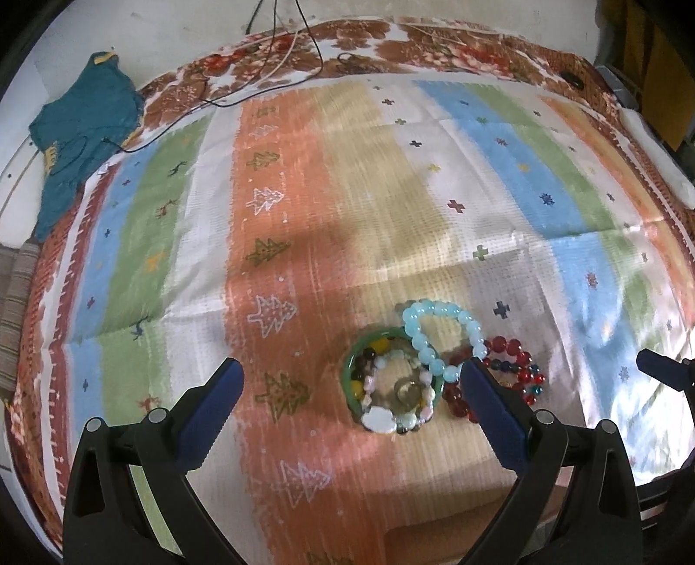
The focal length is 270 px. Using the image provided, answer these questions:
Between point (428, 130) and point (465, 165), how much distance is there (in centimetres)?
8.1

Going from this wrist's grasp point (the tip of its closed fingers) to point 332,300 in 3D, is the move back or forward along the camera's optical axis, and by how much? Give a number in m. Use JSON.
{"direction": "forward", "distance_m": 0.086}

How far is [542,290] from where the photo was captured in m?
0.207

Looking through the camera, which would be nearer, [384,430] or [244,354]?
[384,430]

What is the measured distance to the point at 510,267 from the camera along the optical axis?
217 millimetres

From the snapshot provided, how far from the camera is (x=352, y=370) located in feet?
0.630

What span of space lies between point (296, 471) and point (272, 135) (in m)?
0.381

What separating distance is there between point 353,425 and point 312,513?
0.257 ft

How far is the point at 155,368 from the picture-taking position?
189 mm

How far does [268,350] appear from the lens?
0.200 meters

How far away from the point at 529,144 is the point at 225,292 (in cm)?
45.9

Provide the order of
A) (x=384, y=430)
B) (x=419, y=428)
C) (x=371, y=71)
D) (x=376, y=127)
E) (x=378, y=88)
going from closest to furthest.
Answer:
(x=384, y=430) < (x=419, y=428) < (x=376, y=127) < (x=378, y=88) < (x=371, y=71)

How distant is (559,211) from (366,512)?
1.221 feet

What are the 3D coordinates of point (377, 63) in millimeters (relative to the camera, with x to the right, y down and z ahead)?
(55, -482, 425)

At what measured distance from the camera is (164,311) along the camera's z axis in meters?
0.211

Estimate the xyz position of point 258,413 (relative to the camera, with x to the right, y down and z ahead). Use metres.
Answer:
(-0.071, 0.095, 0.177)

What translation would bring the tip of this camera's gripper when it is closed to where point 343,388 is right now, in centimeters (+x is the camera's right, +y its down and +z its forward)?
(-0.6, 3.9, 5.5)

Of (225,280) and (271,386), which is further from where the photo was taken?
(225,280)

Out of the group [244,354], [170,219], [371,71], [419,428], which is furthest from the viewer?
[371,71]

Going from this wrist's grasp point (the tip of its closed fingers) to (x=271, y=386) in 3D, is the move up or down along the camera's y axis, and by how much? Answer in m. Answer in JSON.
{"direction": "down", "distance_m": 0.041}

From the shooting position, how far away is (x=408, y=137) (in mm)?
301

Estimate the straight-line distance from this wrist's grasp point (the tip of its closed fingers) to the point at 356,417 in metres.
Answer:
0.077

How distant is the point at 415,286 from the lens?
0.218 metres

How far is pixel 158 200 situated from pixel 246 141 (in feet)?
0.490

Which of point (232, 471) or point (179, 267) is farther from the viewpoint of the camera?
point (179, 267)

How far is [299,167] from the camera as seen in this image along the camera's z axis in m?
0.284

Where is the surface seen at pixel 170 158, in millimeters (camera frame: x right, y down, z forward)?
(-292, -206, 321)
